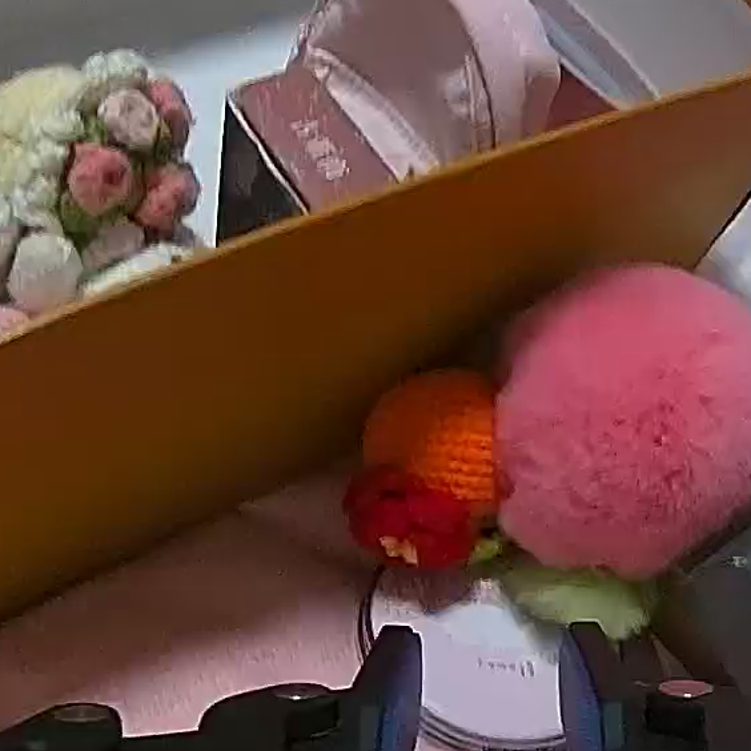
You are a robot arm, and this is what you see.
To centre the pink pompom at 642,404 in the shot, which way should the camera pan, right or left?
Right
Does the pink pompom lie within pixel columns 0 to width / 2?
No
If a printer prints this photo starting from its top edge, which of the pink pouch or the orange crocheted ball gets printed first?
The pink pouch
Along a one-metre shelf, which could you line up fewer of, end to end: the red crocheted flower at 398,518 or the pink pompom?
The pink pompom
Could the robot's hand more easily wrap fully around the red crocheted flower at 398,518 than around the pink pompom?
Yes
